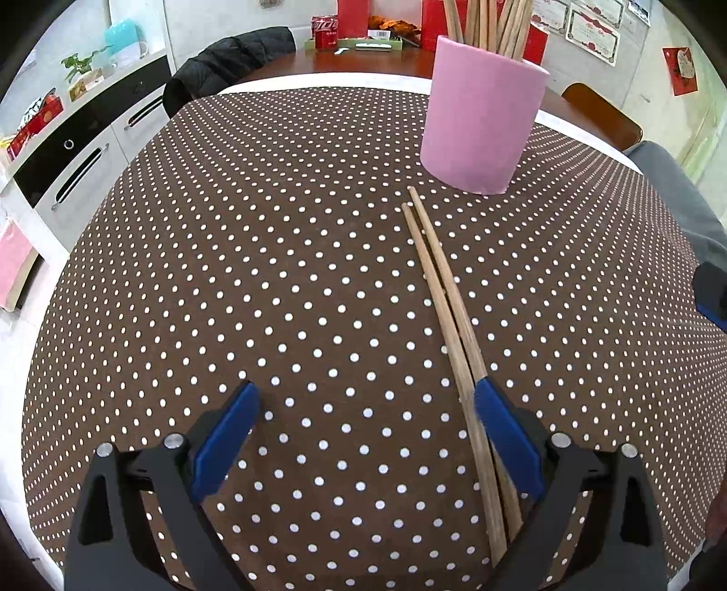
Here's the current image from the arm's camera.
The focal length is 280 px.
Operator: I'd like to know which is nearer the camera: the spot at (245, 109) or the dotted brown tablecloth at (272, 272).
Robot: The dotted brown tablecloth at (272, 272).
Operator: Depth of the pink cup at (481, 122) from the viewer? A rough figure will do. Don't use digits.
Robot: Fifteen centimetres.
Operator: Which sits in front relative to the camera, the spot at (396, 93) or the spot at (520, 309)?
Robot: The spot at (520, 309).
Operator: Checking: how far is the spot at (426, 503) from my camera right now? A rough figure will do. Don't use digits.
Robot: Ten centimetres.
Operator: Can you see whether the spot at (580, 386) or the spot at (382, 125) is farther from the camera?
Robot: The spot at (382, 125).
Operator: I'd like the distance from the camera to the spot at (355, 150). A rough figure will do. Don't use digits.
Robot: Twenty-one centimetres.
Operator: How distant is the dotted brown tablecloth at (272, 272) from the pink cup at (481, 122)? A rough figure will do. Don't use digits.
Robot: Seventeen centimetres.
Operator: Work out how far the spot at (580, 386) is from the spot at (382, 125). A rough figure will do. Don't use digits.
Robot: Twenty-eight centimetres.
